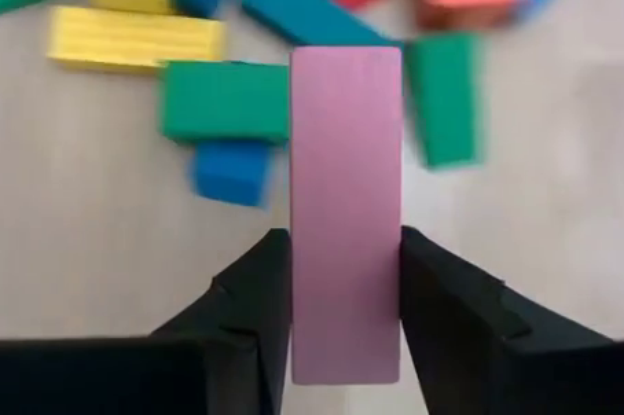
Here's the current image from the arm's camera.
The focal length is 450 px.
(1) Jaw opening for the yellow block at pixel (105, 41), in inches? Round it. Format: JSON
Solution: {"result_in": 1}
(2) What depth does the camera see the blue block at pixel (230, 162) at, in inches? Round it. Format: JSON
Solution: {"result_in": 7}
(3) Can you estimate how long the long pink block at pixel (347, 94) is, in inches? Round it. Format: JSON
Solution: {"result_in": 3}
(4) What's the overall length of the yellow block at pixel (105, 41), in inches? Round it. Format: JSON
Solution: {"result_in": 3}
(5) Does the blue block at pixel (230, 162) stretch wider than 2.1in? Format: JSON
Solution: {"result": false}
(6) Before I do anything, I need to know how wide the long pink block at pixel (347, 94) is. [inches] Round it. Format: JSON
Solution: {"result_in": 1}
